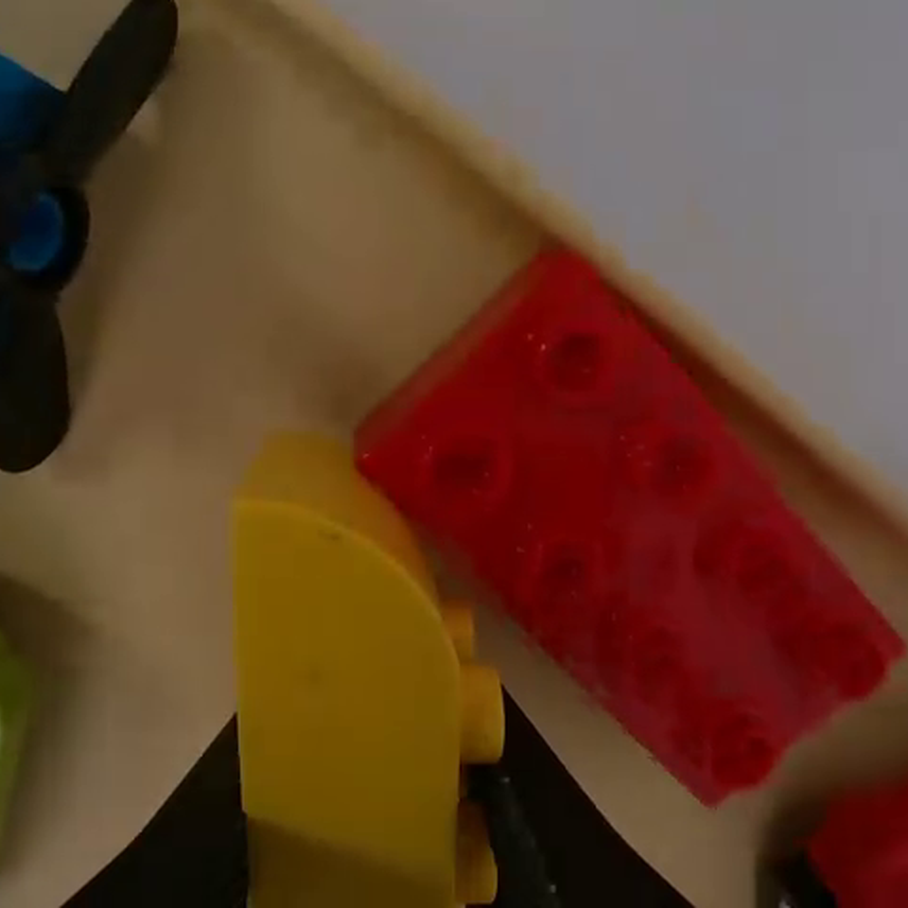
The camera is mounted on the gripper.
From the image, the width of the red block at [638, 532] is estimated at 4 cm.
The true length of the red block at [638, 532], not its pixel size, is 7 cm.
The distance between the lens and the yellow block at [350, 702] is 7 cm.
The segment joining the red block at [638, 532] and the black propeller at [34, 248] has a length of 8 cm.
